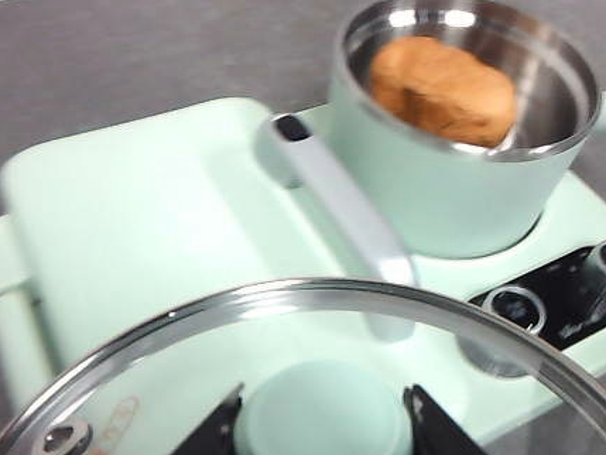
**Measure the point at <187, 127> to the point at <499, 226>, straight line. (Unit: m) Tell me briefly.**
The distance separating the point at <187, 127> and the point at <499, 226> is roughly 0.200 m.

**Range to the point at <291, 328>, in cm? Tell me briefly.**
Seen from the camera, the point at <291, 328> lies at a depth of 19.2 cm.

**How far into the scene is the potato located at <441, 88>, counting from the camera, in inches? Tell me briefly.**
The potato located at <441, 88> appears at a camera distance of 15.0 in.

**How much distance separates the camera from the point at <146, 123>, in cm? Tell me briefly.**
The z-distance from the camera to the point at <146, 123> is 40.5 cm.

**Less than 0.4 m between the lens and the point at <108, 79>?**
No.

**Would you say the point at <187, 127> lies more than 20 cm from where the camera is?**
Yes.

